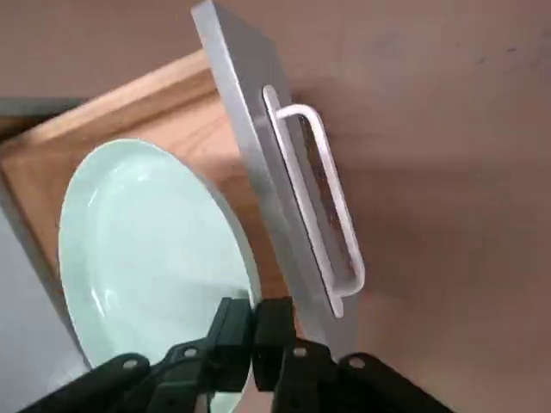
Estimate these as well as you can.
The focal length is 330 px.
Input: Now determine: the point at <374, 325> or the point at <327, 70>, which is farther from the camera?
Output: the point at <374, 325>
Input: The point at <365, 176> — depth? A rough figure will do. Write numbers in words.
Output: twenty inches
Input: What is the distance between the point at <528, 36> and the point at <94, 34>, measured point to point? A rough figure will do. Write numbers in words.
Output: twenty-five inches
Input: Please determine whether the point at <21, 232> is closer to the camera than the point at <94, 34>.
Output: yes
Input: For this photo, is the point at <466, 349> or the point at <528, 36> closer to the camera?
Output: the point at <528, 36>
